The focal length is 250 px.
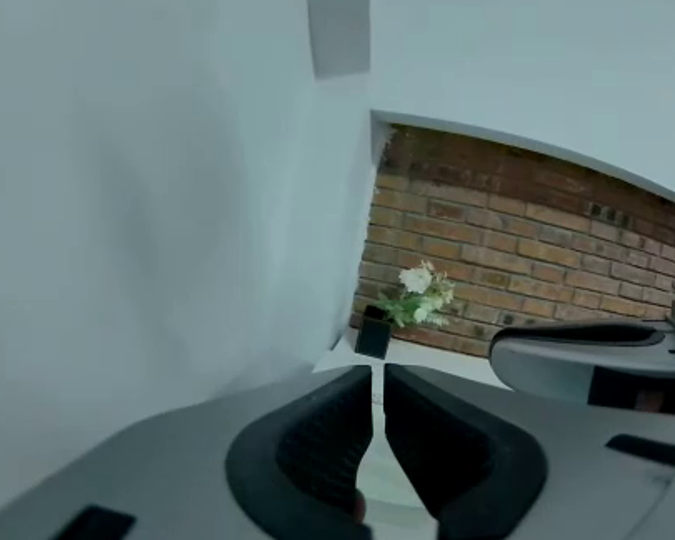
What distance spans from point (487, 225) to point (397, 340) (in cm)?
48.6

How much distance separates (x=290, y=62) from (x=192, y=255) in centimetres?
46.2

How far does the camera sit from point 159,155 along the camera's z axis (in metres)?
0.296

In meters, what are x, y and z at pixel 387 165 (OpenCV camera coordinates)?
(0.157, -0.339, 0.761)

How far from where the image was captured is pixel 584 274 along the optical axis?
607 millimetres

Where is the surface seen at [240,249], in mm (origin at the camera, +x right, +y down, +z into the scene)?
(-203, -41, 523)

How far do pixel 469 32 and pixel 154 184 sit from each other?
826 millimetres

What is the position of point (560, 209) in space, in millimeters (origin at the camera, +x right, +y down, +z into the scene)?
(712, -185, 602)

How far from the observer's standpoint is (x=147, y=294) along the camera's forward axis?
1.105ft

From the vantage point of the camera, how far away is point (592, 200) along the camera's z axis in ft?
1.822

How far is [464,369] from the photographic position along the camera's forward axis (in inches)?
28.37

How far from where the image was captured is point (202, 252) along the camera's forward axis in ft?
1.400

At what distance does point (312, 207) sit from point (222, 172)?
0.267 meters

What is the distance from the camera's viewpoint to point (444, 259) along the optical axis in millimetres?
756

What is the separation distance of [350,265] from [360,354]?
0.897 ft

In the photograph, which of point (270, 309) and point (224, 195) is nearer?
point (224, 195)

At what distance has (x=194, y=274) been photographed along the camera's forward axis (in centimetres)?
42.0

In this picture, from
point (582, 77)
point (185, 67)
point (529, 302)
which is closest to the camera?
point (185, 67)

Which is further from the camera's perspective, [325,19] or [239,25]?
[325,19]

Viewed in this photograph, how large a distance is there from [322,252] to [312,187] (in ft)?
0.562

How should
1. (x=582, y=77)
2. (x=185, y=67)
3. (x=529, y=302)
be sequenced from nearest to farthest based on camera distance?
1. (x=185, y=67)
2. (x=582, y=77)
3. (x=529, y=302)

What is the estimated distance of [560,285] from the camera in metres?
0.642

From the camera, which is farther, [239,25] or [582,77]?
[582,77]
